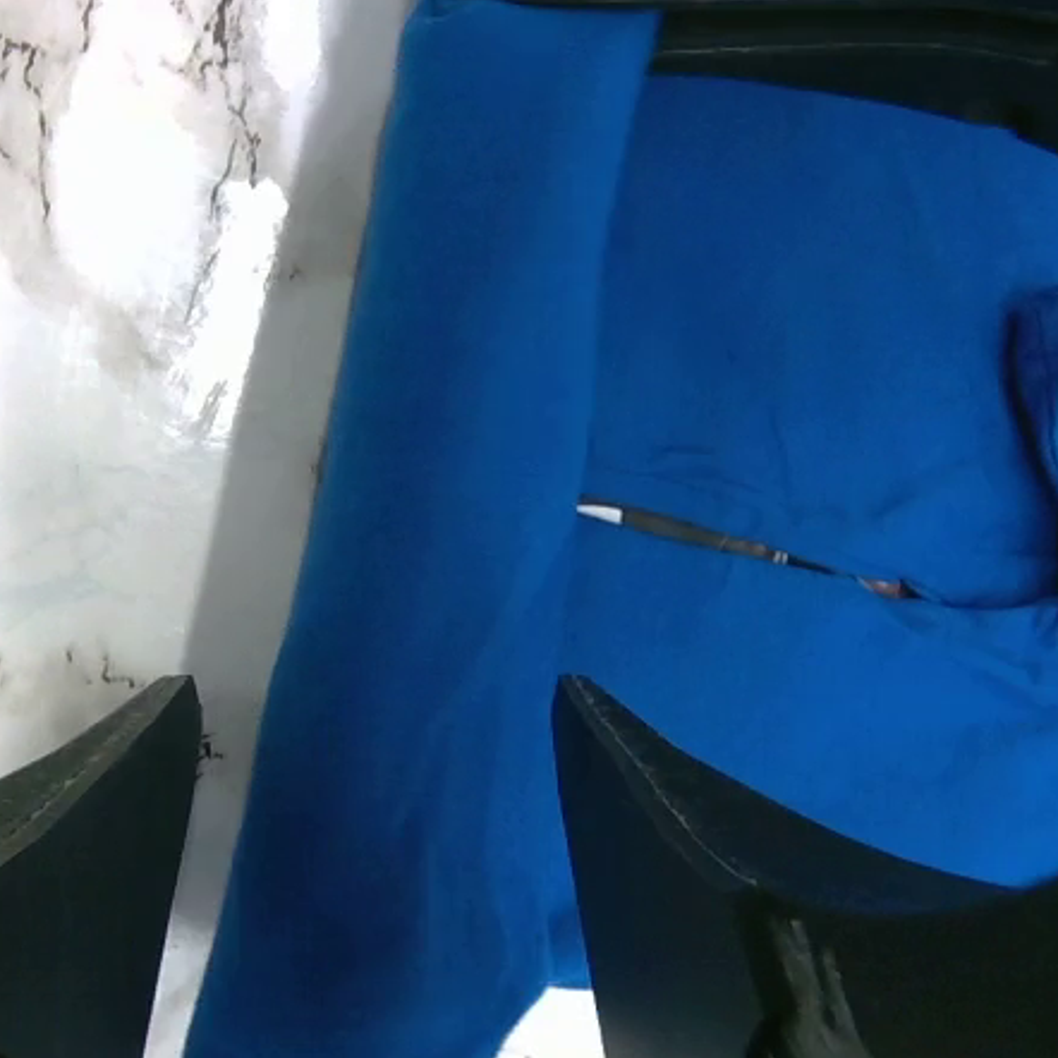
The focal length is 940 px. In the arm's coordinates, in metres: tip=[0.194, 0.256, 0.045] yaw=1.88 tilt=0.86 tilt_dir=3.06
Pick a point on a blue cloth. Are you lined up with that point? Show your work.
Blue cloth: pixel (838, 331)
Spot straight below the gripper: (372, 698)
Offset right in the image ≈ 0.126 m
Offset up in the image ≈ 0.068 m
Image right, in the arm's axes = (cos(yaw), sin(yaw)) = (cos(1.88), sin(1.88)) = (-0.304, 0.953)
Image up, in the arm's axes = (-sin(yaw), cos(yaw)) = (-0.953, -0.304)
Move = offset right × image right + offset up × image up = 0.126 × (-0.304, 0.953) + 0.068 × (-0.953, -0.304) = (-0.103, 0.099) m
Goal = tip + move = (0.194, 0.256) + (-0.103, 0.099) = (0.091, 0.355) m
Length of the move = √((-0.103)² + 0.099²) = 0.143 m
Lined up (within 0.02 m)? 0.143 ≥ 0.02, so no
